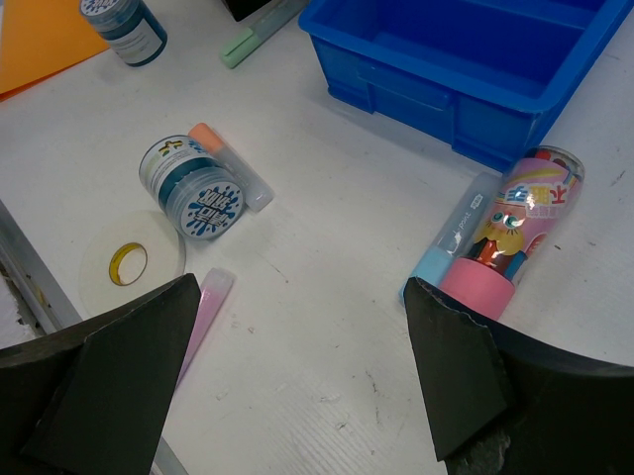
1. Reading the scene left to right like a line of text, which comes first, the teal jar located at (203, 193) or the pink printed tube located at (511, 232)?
the teal jar
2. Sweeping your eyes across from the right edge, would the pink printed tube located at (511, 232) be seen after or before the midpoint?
before
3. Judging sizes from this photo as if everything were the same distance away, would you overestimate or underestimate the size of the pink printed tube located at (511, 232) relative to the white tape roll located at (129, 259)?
overestimate
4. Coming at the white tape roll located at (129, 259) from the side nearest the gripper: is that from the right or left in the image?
right
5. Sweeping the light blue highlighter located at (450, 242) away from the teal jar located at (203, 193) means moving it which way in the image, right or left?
right
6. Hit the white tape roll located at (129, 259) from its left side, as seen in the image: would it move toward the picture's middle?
yes
